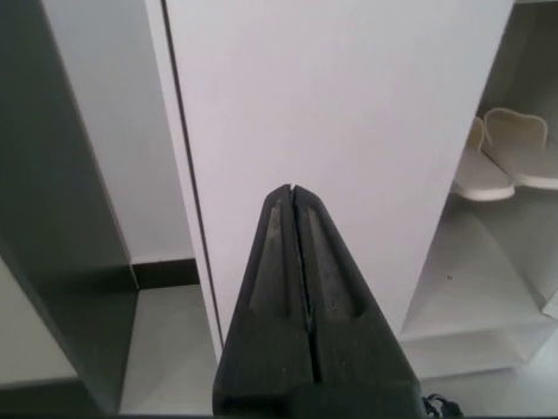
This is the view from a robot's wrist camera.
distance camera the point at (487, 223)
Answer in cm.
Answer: I'd say 68.5 centimetres.
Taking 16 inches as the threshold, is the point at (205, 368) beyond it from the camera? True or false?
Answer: true
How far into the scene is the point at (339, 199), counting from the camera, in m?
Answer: Around 0.363 metres.
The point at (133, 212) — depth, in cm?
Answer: The depth is 65.7 centimetres.
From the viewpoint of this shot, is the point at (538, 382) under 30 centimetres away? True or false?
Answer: false
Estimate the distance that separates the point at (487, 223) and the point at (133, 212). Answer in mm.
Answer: I get 608 millimetres.
